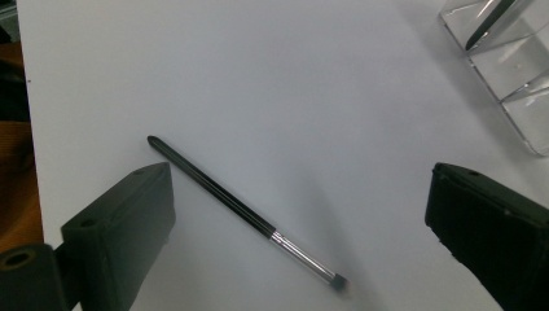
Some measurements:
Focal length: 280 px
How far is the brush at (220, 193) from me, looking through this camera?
Its depth is about 17.0 centimeters.
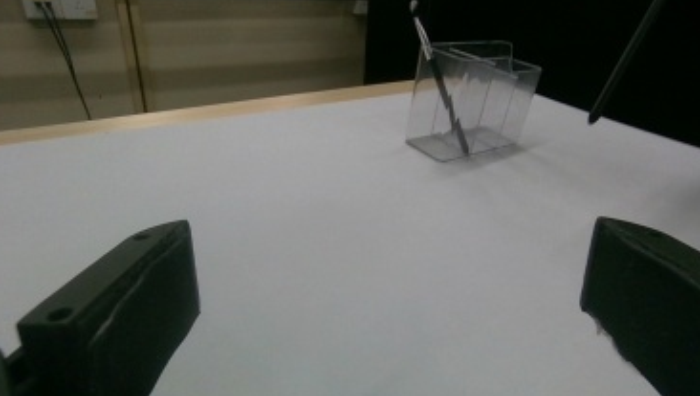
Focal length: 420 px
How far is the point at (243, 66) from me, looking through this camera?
Its depth is about 157.0 centimeters.
